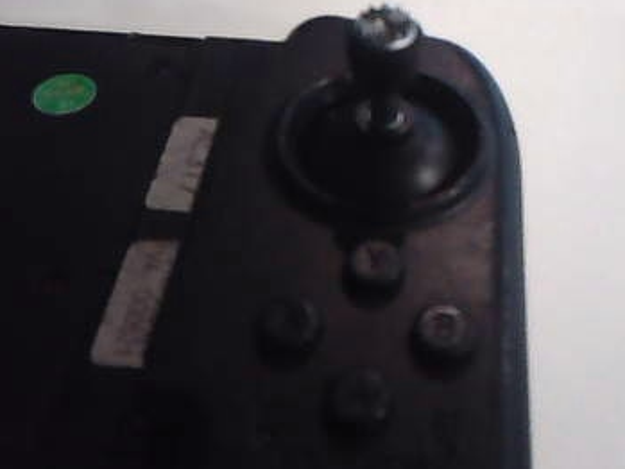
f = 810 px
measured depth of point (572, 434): 13.2 centimetres
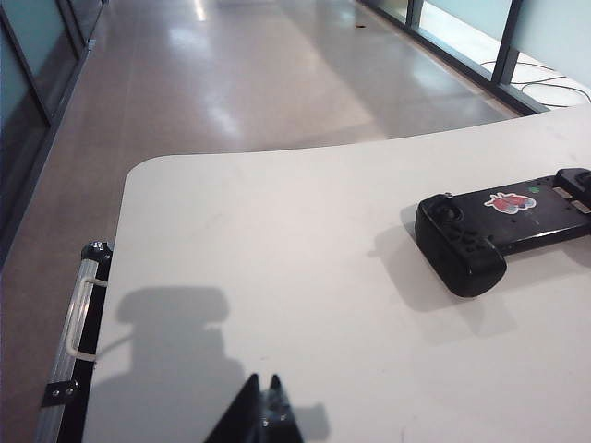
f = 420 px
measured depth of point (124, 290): 39.0 centimetres
